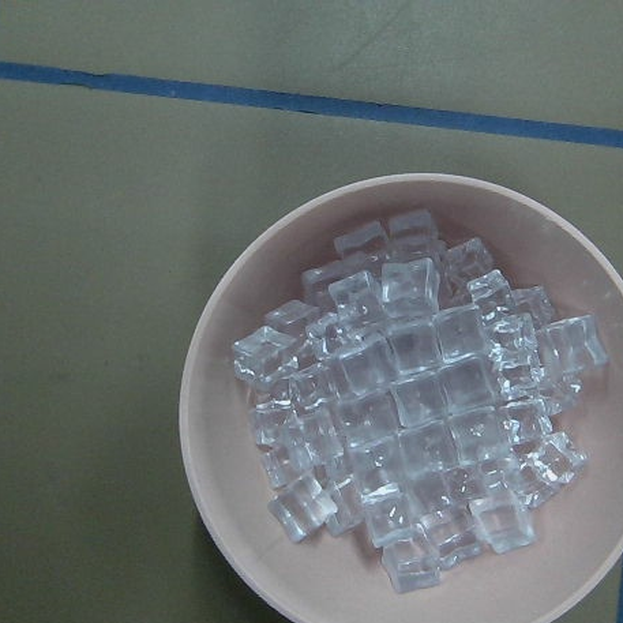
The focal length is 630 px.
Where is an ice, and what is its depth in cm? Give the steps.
Position in the image: (303, 507)
Edge pixels: (280, 524), (323, 491)
Apparent size = √((323 - 280)² + (524 - 491)²) = 54 px
True size ≈ 2.6 cm
Depth = focal length · true size / apparent size = 630 · 2.6 / 54 = 30.3 cm
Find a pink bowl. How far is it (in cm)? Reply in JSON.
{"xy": [326, 582], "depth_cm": 29.8}
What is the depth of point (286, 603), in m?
0.264
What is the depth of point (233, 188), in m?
0.361
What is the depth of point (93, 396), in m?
0.360
